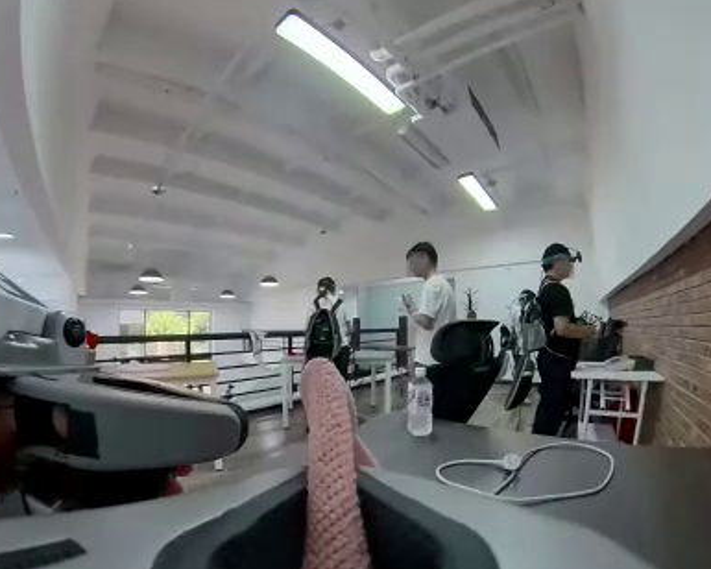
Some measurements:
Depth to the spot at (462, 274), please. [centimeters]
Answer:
518.6 cm
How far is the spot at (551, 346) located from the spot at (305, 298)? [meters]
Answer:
4.335 m
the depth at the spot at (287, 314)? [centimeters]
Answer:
524.4 cm
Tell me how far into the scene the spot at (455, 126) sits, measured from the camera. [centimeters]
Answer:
244.5 cm
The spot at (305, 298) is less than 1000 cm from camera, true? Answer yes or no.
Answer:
yes
